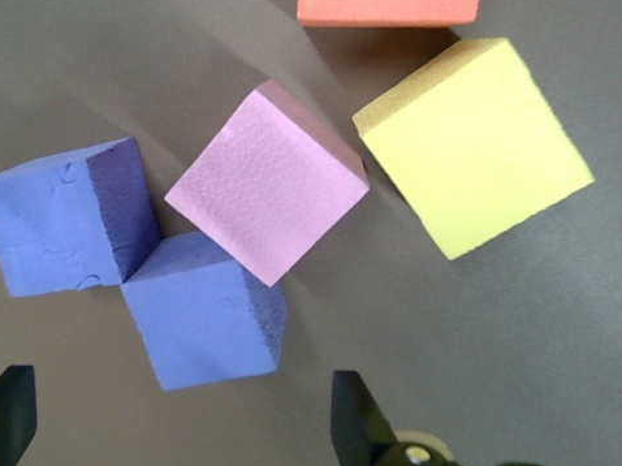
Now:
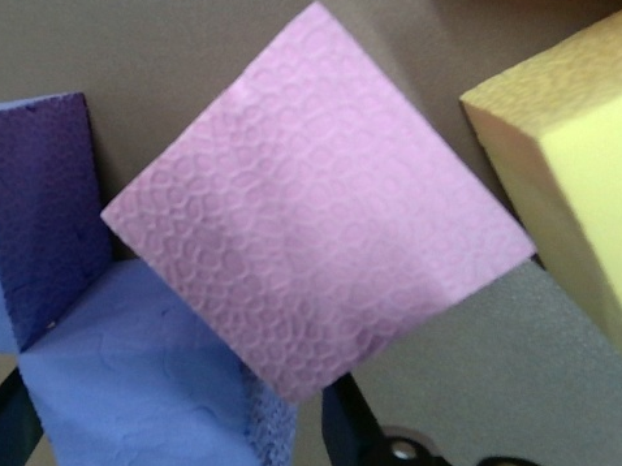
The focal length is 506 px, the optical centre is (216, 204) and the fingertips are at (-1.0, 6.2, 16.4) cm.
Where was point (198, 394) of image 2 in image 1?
[222, 291]
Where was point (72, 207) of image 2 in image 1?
[136, 206]
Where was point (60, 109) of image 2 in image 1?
[125, 148]
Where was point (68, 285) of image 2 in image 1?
[140, 250]
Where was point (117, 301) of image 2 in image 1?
[170, 255]
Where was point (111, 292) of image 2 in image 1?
[164, 252]
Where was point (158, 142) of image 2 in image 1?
[182, 161]
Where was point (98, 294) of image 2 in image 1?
[157, 254]
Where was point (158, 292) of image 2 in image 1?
[192, 248]
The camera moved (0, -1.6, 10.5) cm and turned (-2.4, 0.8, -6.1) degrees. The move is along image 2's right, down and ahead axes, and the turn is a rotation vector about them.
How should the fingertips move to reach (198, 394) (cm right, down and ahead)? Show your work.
In image 1: (222, 291)
Lens distortion: small
Corrected for the turn = (222, 291) rotated by (2.4, -0.8, 6.1) degrees = (207, 269)
Shift in y = 269 - 394 = -125 px
Pixels from centre = 269 - 204 = 65 px
Depth = (focal length * move down - pixels from centre * move ahead) / shift = (506 * (-1.6) - 65 * 10.5) / (-125) = (-809.6 - 682.5) / (-125) = -1492.1 / (-125) = 11.9 cm
Right of the camera = (x - centre x) * depth / focal length = (198 - 216) * 11.9 / 506 = -0.4 cm
Down from the camera = (y - centre y) * depth / focal length = (394 - 204) * 11.9 / 506 = 4.5 cm
From the fingertips = (right, down, depth) - fingertips = (-0.4, 4.5, 11.9) - (-1.0, 6.2, 16.4) = (0.6, -1.7, -4.5) cm
Between the fingers? no
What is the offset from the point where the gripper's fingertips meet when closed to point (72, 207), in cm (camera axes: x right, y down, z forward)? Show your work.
In image 1: (136, 206)
Lens distortion: small
Corrected for the turn = (136, 206) rotated by (2.4, -0.8, 6.1) degrees = (130, 176)
Shift in x = 130 - 72 = 58 px
Pixels from centre = 130 - 216 = -86 px
Depth = (focal length * move right - pixels from centre * move ahead) / shift = (506 * 0 - (-86) * 10.5) / 58 = (0 - (-903)) / 58 = 903 / 58 = 15.6 cm
Right of the camera = (x - centre x) * depth / focal length = (72 - 216) * 15.6 / 506 = -4.4 cm
Down from the camera = (y - centre y) * depth / focal length = (207 - 204) * 15.6 / 506 = 0.1 cm
From the fingertips = (right, down, depth) - fingertips = (-4.4, 0.1, 15.6) - (-1.0, 6.2, 16.4) = (-3.4, -6.1, -0.8) cm
Between the fingers? no
